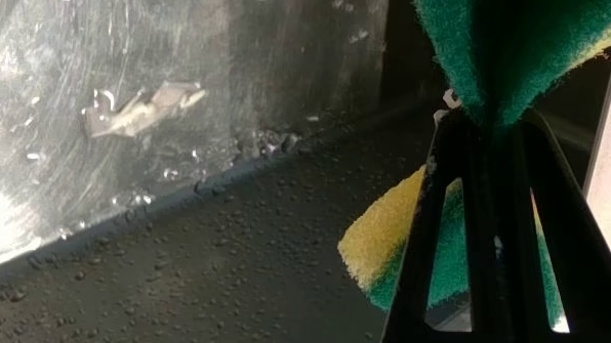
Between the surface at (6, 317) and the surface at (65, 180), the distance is 8.1 centimetres.
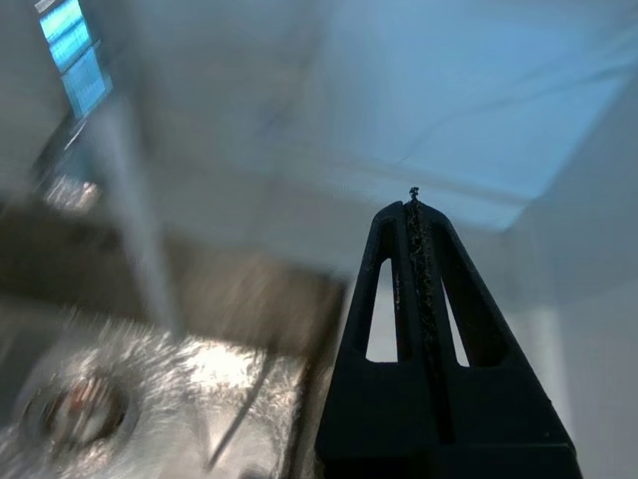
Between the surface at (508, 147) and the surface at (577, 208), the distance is 8.4 centimetres.
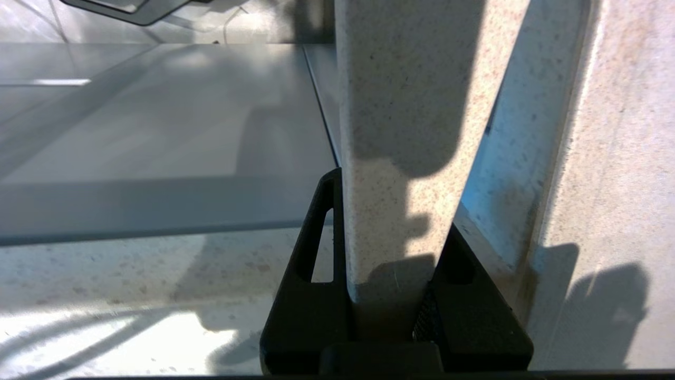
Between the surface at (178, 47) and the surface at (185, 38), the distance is 4.4 centimetres.
